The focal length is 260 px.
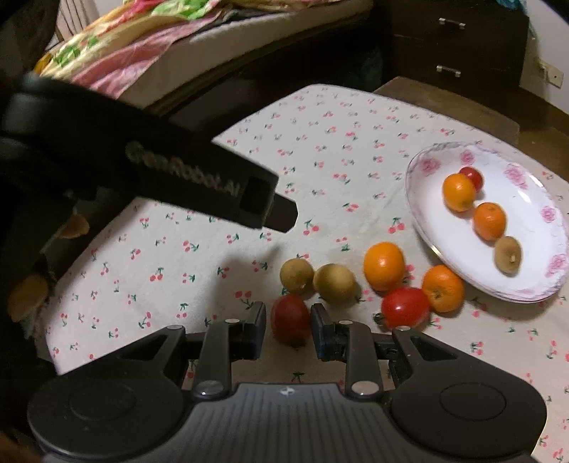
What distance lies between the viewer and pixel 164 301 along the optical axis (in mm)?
217

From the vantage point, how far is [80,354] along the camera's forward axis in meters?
0.19

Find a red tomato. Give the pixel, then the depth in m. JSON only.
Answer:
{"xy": [290, 321], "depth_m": 0.141}

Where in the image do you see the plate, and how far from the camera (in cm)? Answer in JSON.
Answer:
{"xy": [420, 210], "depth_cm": 20.5}

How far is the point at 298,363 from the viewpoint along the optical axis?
0.569 ft

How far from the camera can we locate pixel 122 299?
0.731 feet

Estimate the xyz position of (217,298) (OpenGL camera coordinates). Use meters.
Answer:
(-0.056, -0.042, -0.211)

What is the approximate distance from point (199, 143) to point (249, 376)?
0.532 ft

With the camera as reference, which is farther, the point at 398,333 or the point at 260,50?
the point at 260,50

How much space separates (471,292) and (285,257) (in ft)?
0.52

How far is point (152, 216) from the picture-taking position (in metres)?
0.28

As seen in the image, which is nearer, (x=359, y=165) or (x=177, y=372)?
(x=177, y=372)

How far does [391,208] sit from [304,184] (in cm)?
9.0

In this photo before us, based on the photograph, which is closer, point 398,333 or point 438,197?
point 398,333

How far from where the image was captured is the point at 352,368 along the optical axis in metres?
0.07

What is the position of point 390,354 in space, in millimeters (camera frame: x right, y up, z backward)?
(37, -38, -83)

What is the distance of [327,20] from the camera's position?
1.584ft

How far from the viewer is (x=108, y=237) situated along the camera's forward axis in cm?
27.3

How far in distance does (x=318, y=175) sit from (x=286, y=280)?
131mm

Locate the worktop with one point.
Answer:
[249, 150]
